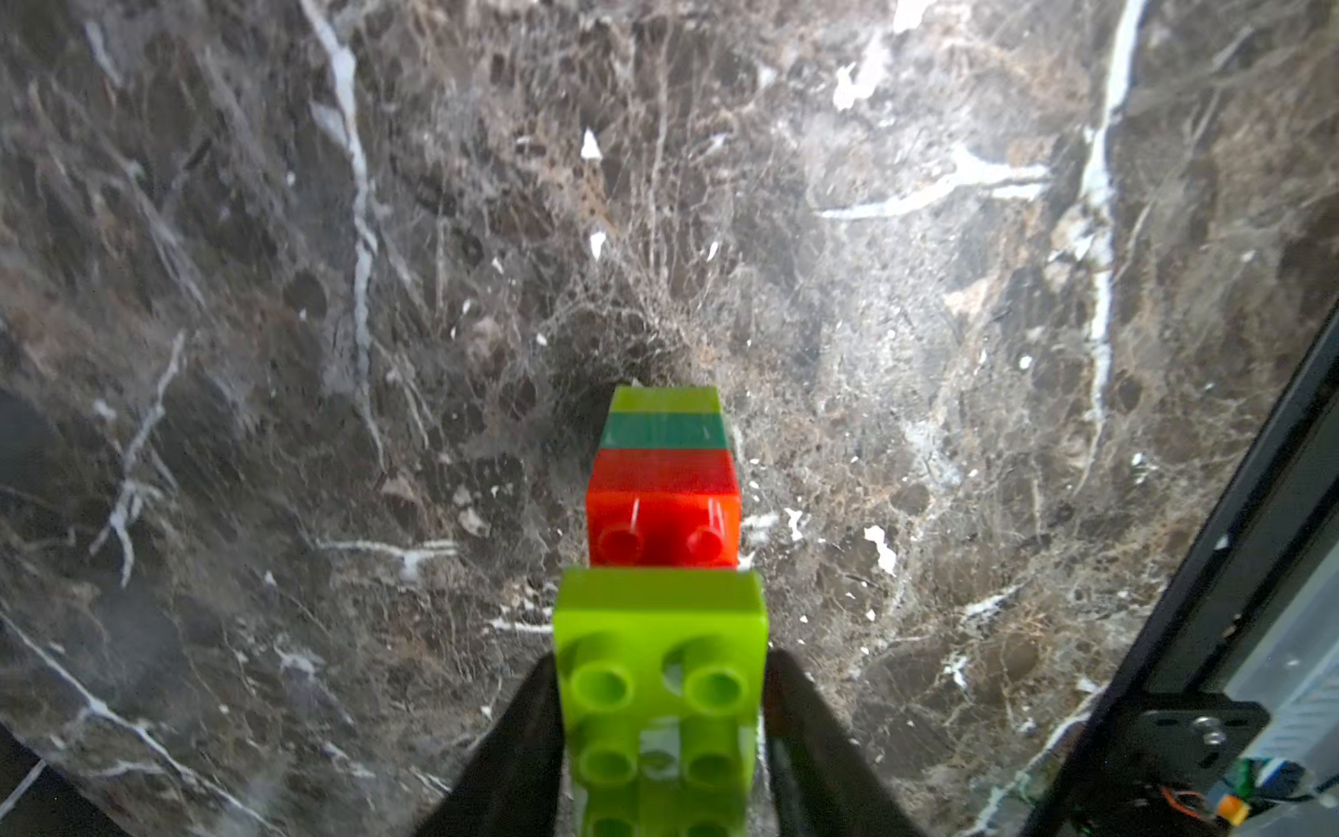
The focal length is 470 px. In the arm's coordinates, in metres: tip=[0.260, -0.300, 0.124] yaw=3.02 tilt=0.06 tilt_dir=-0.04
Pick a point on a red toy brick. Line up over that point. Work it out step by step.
Red toy brick: at (662, 498)
Spot straight below the gripper: (658, 672)
Offset right in the picture ~ -0.001 m
Offset up in the picture ~ 0.025 m
Picture right, in the arm's axes = (cos(yaw), sin(yaw)) = (cos(3.02), sin(3.02)) = (-0.993, 0.121)
Picture up, in the arm's axes = (-sin(yaw), cos(yaw)) = (-0.121, -0.993)
Move = offset right * picture right + offset up * picture up = -0.001 * (-0.993, 0.121) + 0.025 * (-0.121, -0.993) = (-0.002, -0.025) m
Target = tip + move = (0.260, -0.300) + (-0.002, -0.025) = (0.258, -0.325) m
Length of the move = sqrt((-0.002)**2 + (-0.025)**2) = 0.025 m
Already lined up (within 0.02 m)? 0.025 >= 0.02, so no
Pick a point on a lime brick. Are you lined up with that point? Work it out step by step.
Lime brick: at (657, 635)
Spot straight below the gripper: (658, 672)
Offset right in the picture ~ 0.000 m
Offset up in the picture ~ 0.025 m
Picture right, in the arm's axes = (cos(yaw), sin(yaw)) = (cos(3.02), sin(3.02)) = (-0.993, 0.121)
Picture up, in the arm's axes = (-sin(yaw), cos(yaw)) = (-0.121, -0.993)
Move = offset right * picture right + offset up * picture up = 0.000 * (-0.993, 0.121) + 0.025 * (-0.121, -0.993) = (-0.003, -0.025) m
Target = tip + move = (0.260, -0.300) + (-0.003, -0.025) = (0.257, -0.325) m
Length of the move = sqrt((-0.003)**2 + (-0.025)**2) = 0.025 m
Lined up (within 0.02 m)? 0.025 >= 0.02, so no
